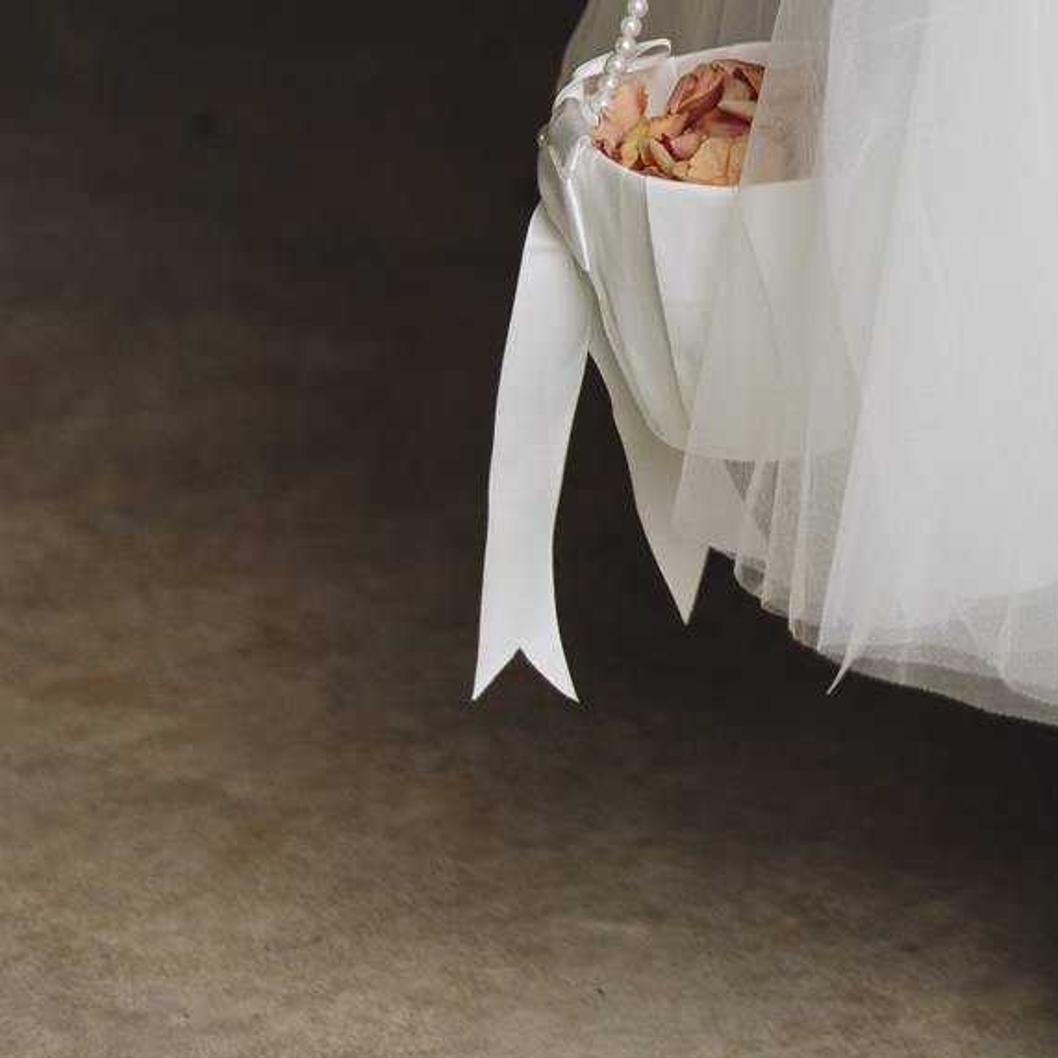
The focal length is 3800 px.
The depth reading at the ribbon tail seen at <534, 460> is 127 cm.
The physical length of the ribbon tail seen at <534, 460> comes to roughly 16 cm.
